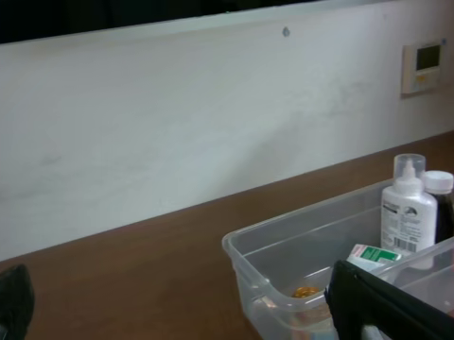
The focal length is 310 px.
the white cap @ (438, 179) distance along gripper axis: 0.26 m.
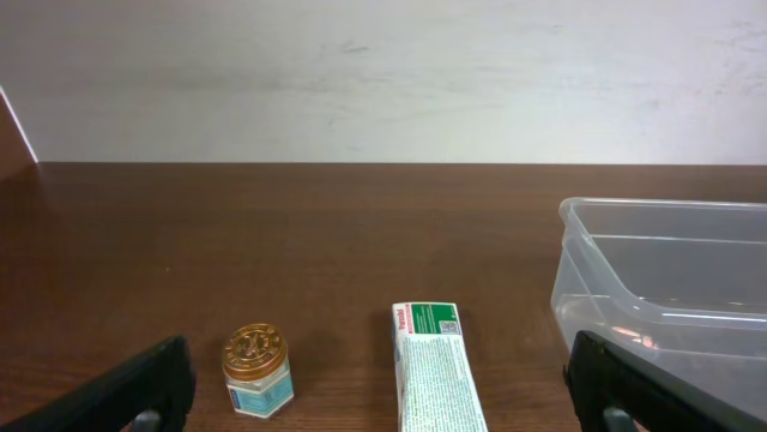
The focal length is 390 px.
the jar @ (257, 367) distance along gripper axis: 0.10 m.
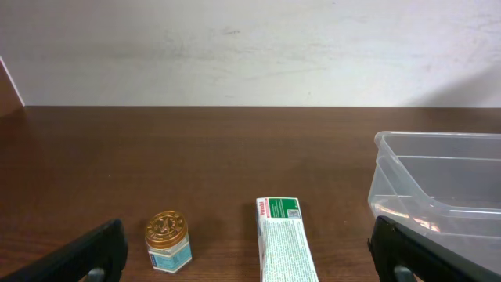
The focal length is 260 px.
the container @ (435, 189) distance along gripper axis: 0.21 m.
